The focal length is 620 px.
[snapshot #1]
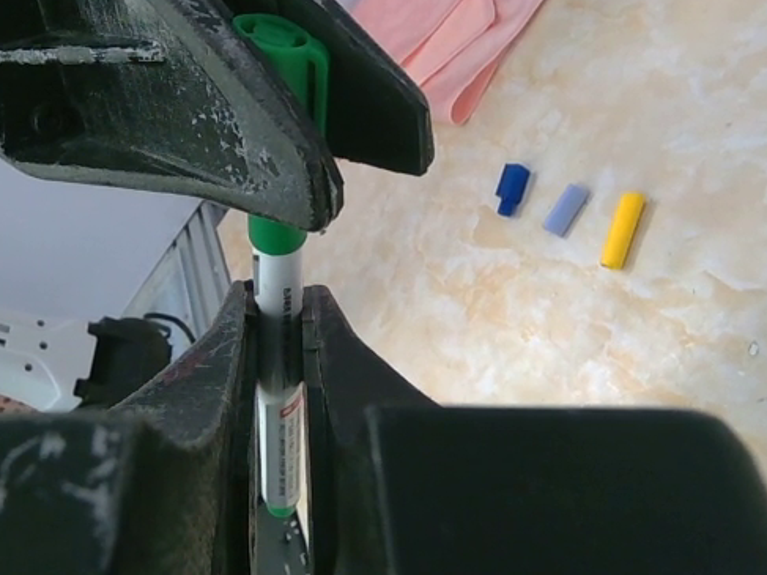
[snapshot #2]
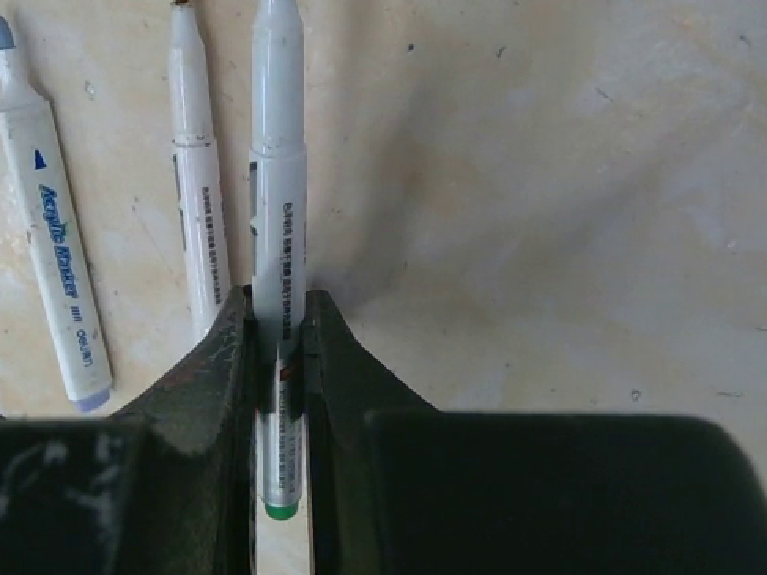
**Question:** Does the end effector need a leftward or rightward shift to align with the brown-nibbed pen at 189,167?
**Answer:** Pretty sure it's left.

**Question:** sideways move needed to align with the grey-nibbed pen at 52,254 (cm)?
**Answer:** Just about 6.2 cm left.

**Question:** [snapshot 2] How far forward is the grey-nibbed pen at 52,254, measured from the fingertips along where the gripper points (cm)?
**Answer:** Around 1.4 cm forward.

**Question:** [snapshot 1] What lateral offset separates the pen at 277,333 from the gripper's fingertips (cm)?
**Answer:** It comes to 0.2 cm left.

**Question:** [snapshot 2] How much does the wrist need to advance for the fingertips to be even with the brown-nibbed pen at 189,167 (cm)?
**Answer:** About 1.5 cm.

